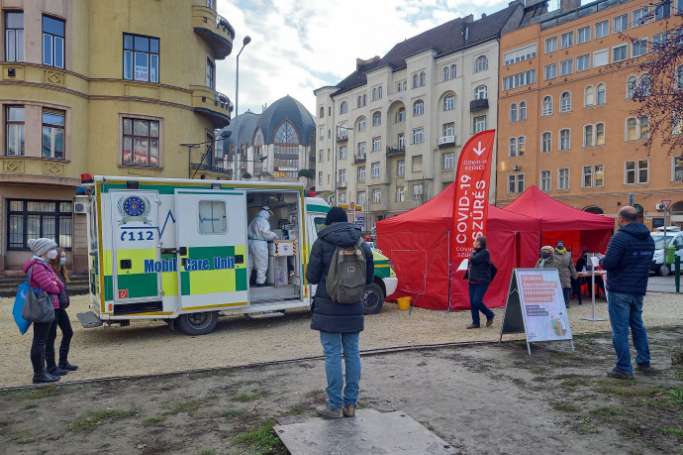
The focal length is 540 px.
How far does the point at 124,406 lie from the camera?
556 cm

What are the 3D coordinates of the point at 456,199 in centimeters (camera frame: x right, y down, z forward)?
(266, -64, 1244)

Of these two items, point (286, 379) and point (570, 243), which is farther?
point (570, 243)

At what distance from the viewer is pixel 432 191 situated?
5419 cm

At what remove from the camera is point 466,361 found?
7395 millimetres

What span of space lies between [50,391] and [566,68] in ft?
145

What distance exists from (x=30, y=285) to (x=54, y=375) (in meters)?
1.23

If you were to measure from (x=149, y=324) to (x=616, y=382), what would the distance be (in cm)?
883

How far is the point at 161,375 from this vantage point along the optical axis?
6750 mm

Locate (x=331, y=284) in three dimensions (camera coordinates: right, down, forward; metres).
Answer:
(-0.09, 0.51, 4.84)

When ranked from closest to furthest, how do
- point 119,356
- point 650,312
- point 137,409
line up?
point 137,409
point 119,356
point 650,312

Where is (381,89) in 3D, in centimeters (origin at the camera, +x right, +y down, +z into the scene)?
(441, -1514, 5938)

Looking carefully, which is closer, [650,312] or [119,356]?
[119,356]

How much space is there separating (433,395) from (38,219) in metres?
22.2

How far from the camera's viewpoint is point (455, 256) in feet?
41.1

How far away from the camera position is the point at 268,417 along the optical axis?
16.9 feet

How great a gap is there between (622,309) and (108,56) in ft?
77.1

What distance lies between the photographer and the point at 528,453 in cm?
430

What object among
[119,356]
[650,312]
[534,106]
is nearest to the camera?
[119,356]

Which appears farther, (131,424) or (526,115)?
(526,115)

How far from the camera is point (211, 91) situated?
26469 mm

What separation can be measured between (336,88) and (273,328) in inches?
2358

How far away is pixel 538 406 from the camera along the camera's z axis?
540 centimetres
